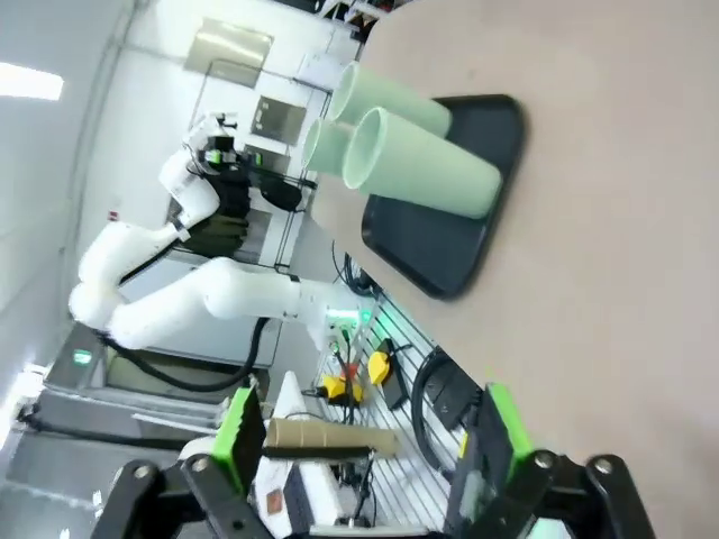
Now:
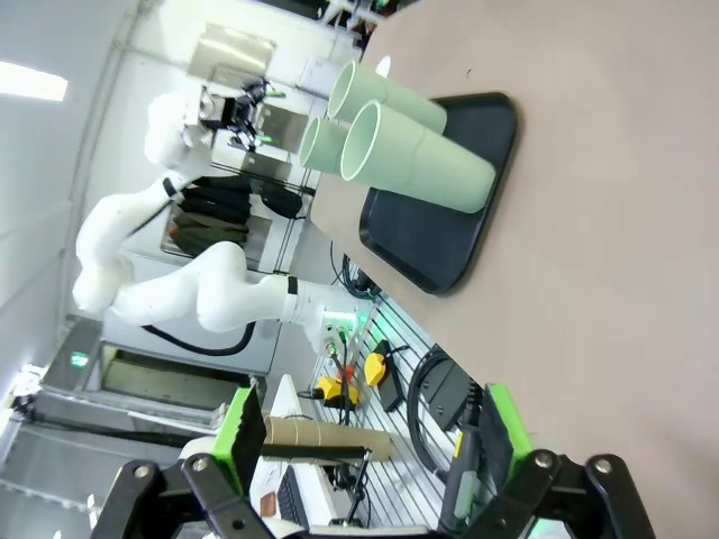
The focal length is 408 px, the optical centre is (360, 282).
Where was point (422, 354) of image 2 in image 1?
[426, 353]
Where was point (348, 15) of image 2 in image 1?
[346, 7]
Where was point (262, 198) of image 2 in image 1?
[261, 191]
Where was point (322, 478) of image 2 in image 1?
[328, 476]
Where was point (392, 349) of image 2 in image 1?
[396, 348]
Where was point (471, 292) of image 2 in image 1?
[476, 298]
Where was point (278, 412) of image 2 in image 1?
[281, 411]
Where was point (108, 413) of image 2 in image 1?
[112, 411]
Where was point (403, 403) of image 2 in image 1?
[408, 402]
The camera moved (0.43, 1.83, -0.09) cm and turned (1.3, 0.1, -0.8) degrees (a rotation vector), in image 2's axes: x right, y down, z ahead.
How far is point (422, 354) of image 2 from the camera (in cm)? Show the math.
Match in image 1: (426, 353)
Lens distortion: small
With the camera's turn undone = (426, 353) rotated by (-1.3, -0.1, 0.8) degrees = (424, 363)
Shift in y = 363 - 354 = 9 px, too small to triangulate
Depth by eye ≈ 75.3 cm
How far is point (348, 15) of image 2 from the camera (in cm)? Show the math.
Match in image 1: (346, 7)
Lens distortion: too large to triangulate
Depth by eye ≈ 303.5 cm
